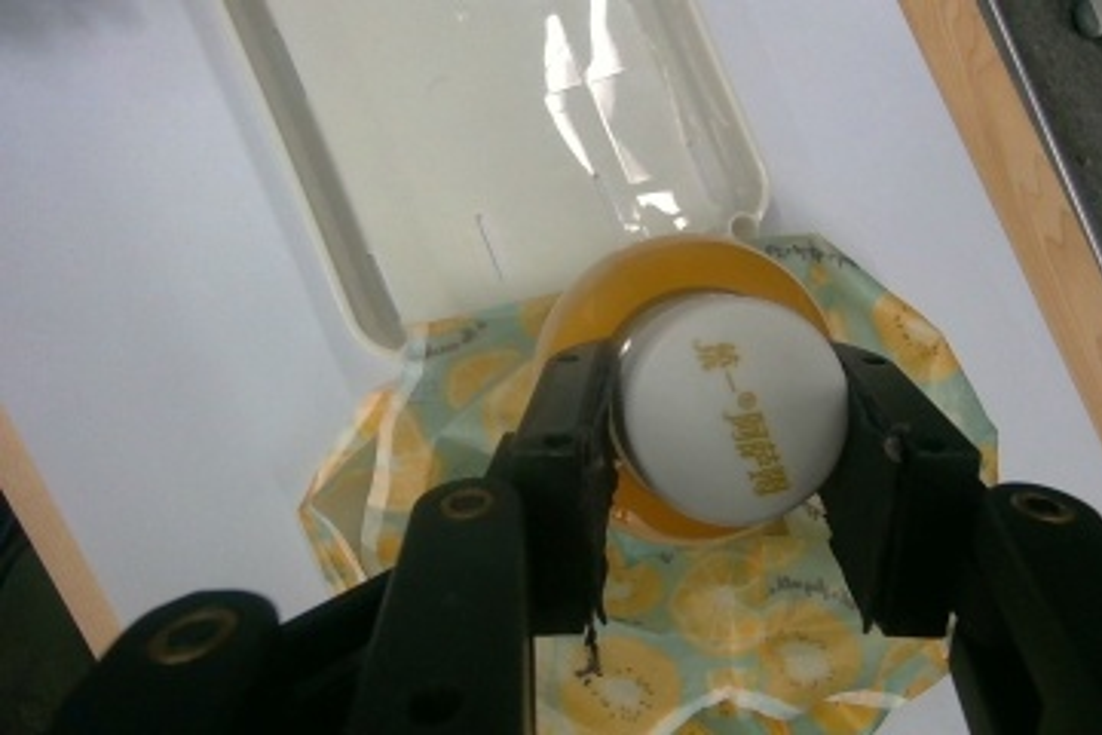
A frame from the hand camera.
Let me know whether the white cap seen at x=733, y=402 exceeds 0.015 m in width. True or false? true
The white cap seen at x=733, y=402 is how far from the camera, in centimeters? 9.3 cm
